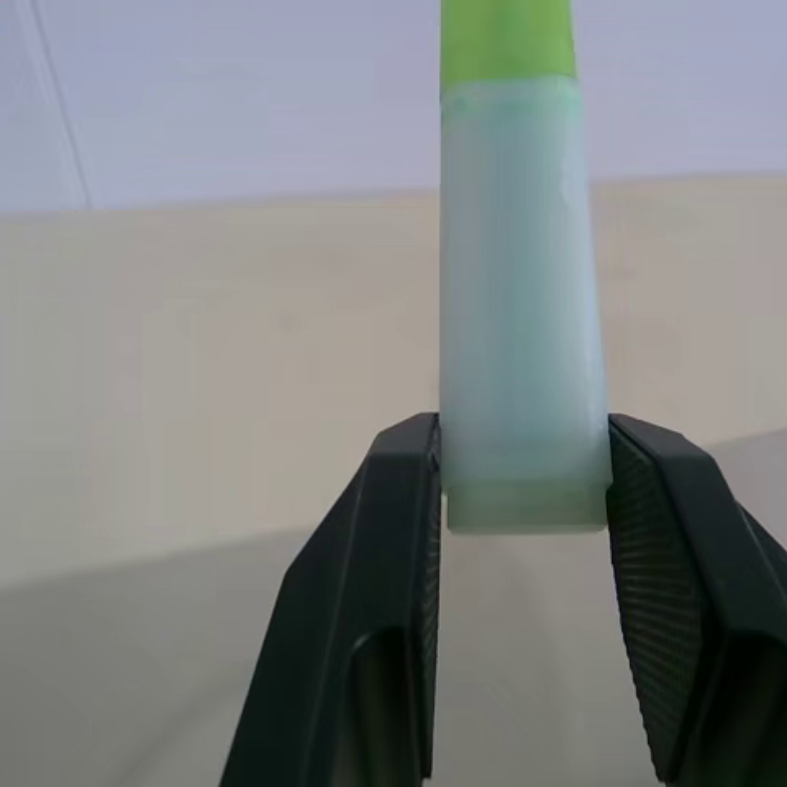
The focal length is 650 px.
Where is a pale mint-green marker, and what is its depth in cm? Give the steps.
Position in the image: (520, 356)
Edge pixels: (442, 268), (593, 262)
Apparent size = √((593 − 442)² + (268 − 262)²) = 151 px
Physical size ≈ 2.3 cm
Depth = focal length × physical size ÷ apparent size = 650 × 2.3 ÷ 151 = 9.9 cm
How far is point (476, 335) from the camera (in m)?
0.094
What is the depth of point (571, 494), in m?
0.088
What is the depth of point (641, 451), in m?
0.081
